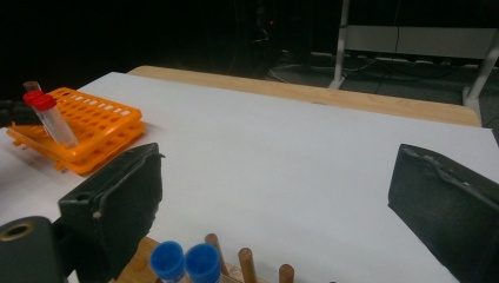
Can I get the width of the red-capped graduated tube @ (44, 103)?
Best guess: 25 millimetres.
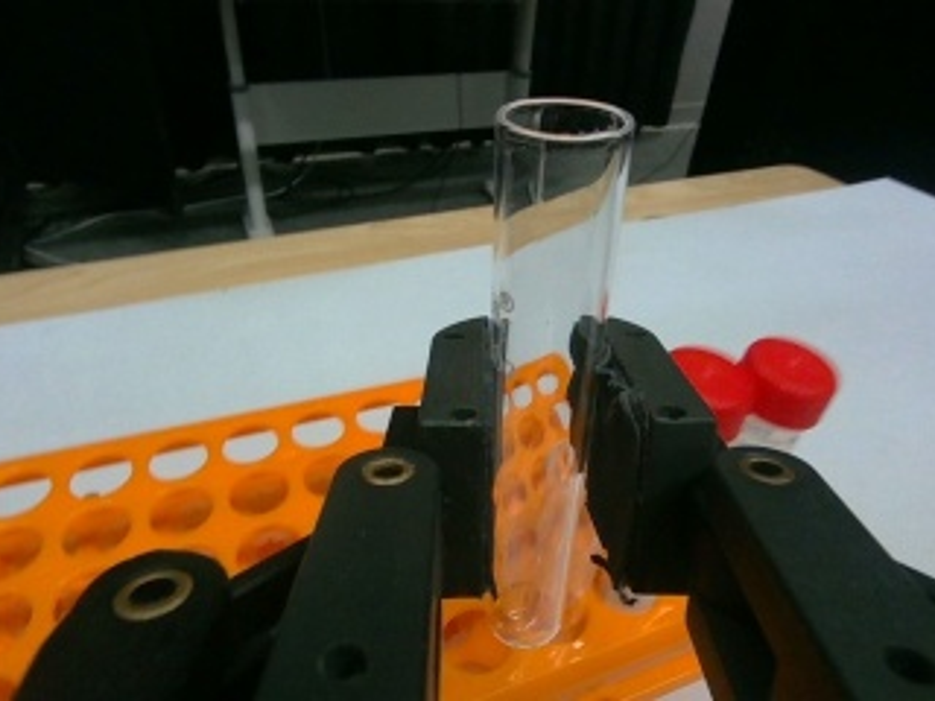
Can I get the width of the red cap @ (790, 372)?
Best guess: 20 millimetres.
